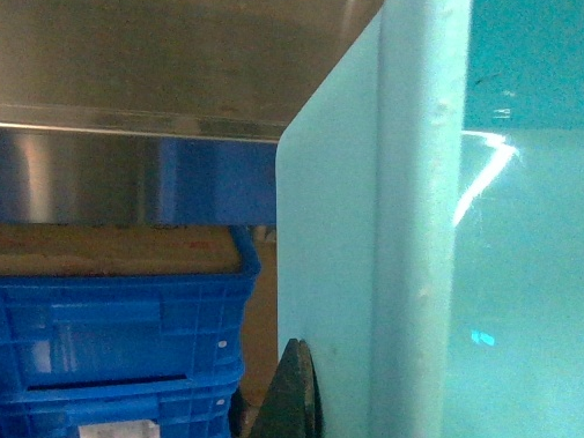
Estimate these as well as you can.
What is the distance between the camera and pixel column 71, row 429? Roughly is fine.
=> 20 in
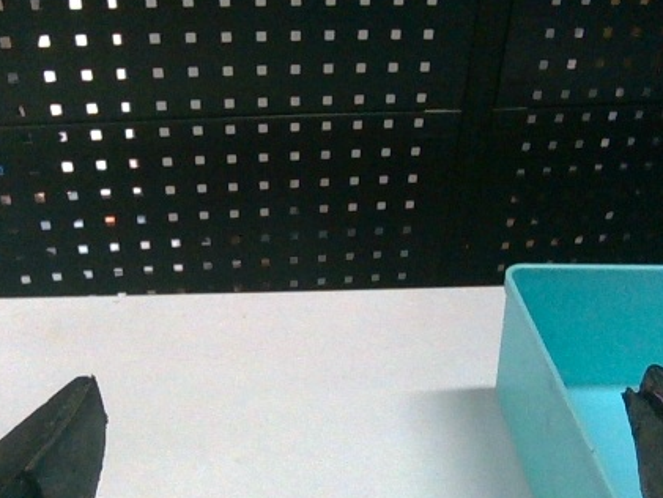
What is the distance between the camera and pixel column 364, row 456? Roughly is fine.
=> 16 in
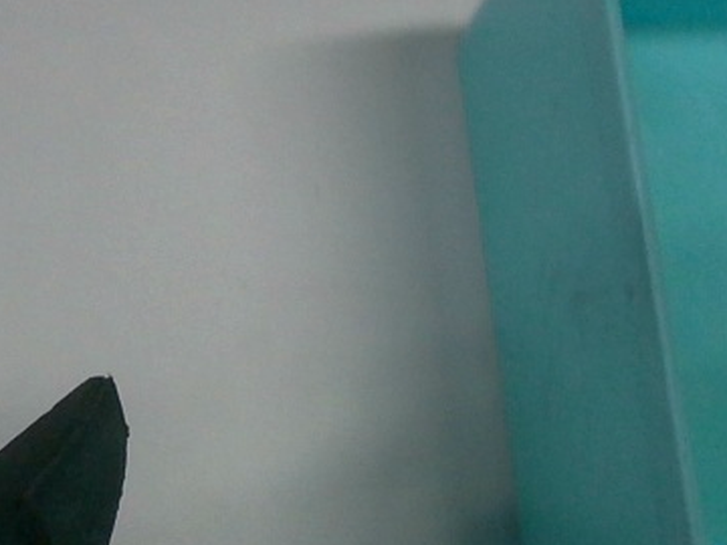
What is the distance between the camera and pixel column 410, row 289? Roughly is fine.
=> 10 in
